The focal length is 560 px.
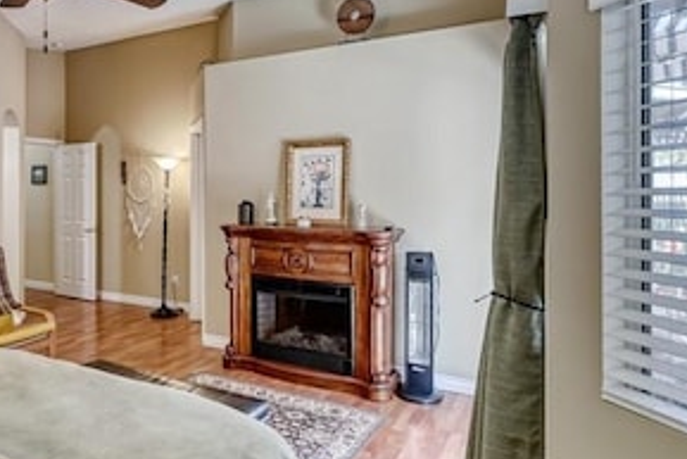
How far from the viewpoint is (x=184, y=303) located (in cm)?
596

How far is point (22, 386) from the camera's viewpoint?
192 cm

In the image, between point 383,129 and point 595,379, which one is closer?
point 595,379

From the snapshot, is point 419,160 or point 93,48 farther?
point 93,48

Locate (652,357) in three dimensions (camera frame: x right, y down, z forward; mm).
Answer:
(769, 324, 1681)

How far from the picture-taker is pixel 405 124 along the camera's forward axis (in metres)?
4.05

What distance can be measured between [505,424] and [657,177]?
3.50ft

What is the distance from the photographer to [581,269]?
6.12 feet

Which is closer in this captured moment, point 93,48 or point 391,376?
point 391,376

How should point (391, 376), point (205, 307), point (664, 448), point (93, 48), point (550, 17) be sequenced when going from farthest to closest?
1. point (93, 48)
2. point (205, 307)
3. point (391, 376)
4. point (550, 17)
5. point (664, 448)

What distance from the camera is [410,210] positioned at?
4098 millimetres

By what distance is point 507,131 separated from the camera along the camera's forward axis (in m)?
2.28

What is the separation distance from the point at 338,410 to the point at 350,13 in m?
2.81

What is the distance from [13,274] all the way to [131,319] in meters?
1.24

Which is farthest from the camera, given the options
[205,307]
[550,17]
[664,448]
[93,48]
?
[93,48]

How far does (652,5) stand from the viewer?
66.2 inches

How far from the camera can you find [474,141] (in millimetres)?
3910

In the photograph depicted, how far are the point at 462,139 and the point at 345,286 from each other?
4.12 ft

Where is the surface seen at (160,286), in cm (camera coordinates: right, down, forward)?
(-207, 62, 600)

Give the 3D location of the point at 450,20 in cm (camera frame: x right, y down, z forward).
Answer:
(71, -152, 420)

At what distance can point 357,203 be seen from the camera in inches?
166

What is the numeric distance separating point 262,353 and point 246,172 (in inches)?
56.8

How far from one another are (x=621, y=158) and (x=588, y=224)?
0.21 metres
